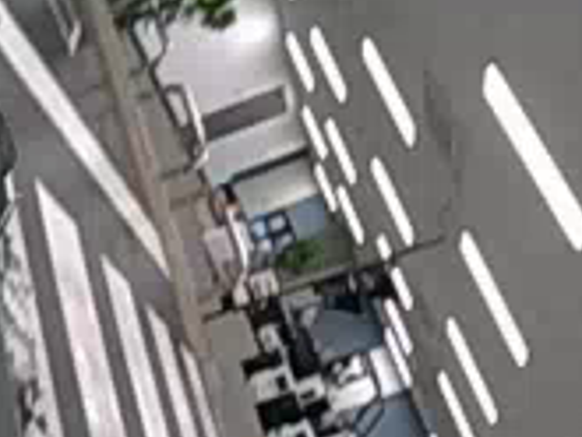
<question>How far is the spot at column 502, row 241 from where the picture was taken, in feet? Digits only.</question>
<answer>20</answer>
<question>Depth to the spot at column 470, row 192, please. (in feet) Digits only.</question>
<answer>21</answer>
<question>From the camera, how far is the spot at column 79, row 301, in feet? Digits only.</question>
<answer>12</answer>
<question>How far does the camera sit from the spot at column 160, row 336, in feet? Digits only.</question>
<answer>18</answer>
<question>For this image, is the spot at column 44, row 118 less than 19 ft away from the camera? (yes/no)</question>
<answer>Yes.</answer>
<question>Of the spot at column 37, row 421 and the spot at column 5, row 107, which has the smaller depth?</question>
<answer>spot at column 37, row 421</answer>
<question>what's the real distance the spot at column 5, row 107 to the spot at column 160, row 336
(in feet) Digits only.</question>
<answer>8</answer>
